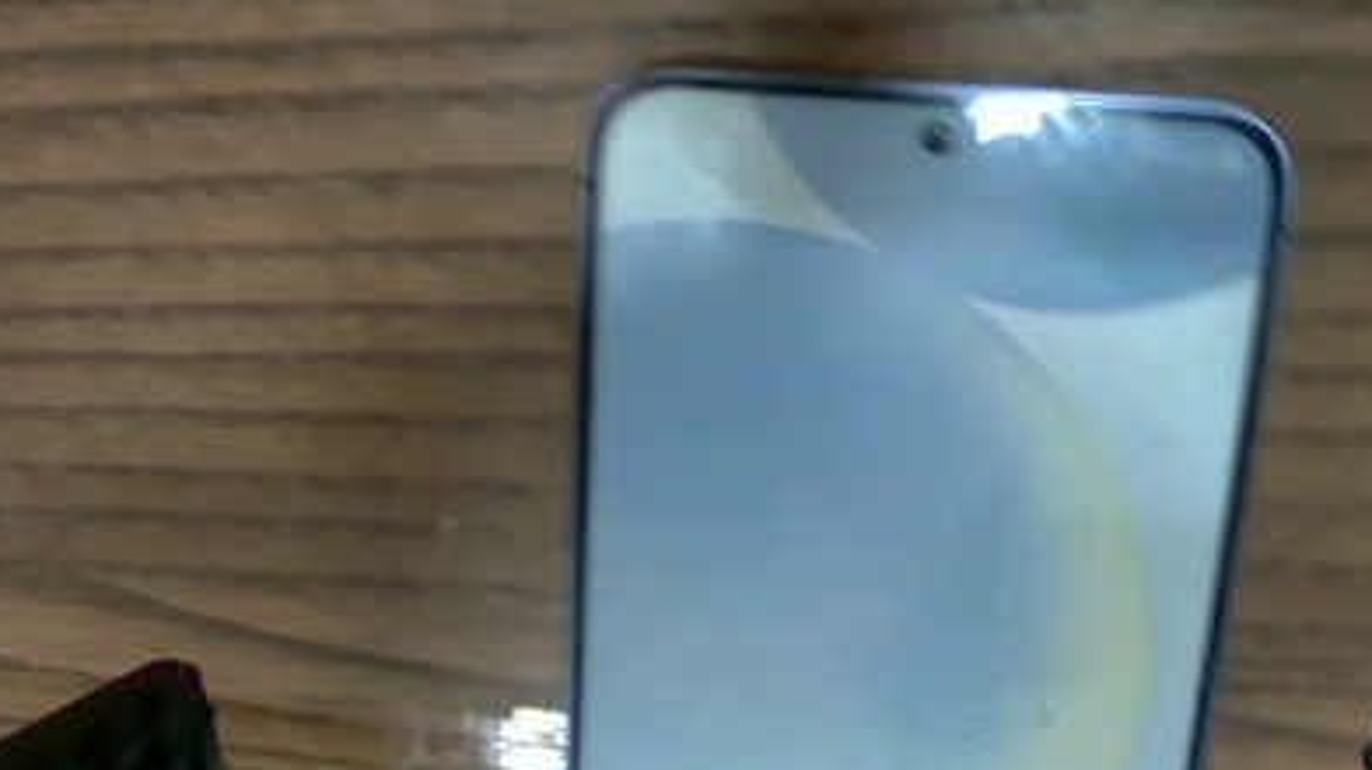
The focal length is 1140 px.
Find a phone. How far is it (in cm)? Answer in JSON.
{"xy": [932, 281], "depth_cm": 12.3}
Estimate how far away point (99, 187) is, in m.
0.134
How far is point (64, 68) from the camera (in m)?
0.131
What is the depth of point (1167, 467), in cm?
12.6
